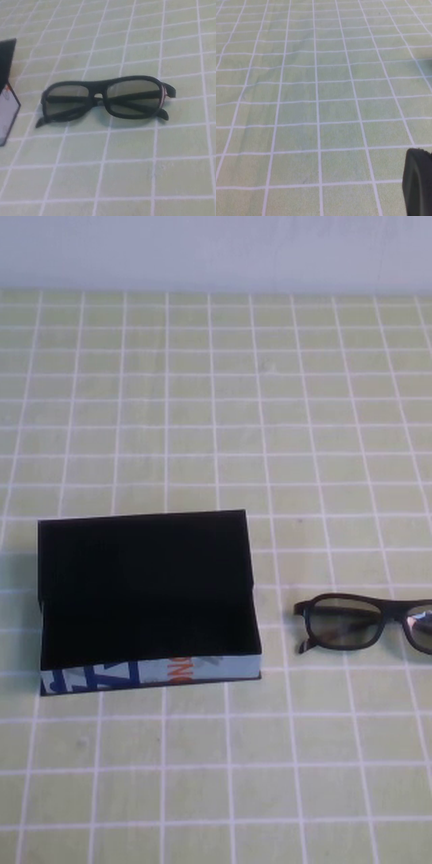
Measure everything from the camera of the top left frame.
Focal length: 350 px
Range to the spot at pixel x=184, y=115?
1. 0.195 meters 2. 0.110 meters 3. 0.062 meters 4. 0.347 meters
4
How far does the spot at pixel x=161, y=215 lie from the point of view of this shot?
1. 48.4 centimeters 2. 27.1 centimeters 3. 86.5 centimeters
2
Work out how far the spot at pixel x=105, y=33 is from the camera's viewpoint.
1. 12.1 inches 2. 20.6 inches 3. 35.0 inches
2
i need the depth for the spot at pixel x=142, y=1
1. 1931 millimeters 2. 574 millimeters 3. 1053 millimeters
2
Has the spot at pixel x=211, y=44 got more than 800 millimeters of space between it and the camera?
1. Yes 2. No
2
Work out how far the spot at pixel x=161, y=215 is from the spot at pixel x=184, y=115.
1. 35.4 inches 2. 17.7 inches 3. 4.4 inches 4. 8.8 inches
3
